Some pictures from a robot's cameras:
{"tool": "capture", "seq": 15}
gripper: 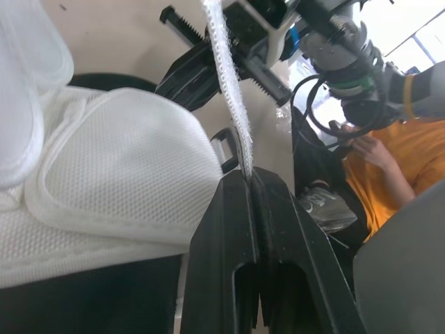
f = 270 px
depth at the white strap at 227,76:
7.4 centimeters
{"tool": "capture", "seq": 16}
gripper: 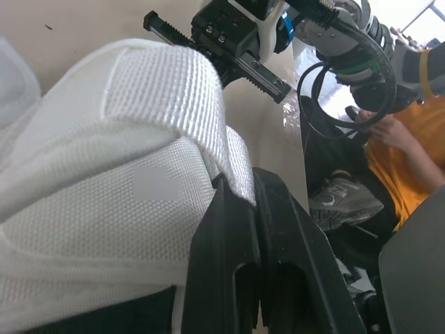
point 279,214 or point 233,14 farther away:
point 233,14
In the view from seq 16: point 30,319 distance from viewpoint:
8.0 centimeters
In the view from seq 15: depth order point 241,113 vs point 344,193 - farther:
point 344,193
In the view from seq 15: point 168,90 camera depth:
18.0 centimeters
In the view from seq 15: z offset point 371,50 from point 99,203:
19.1 centimeters
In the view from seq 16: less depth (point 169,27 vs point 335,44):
point 169,27
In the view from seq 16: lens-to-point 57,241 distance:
8.1 centimeters
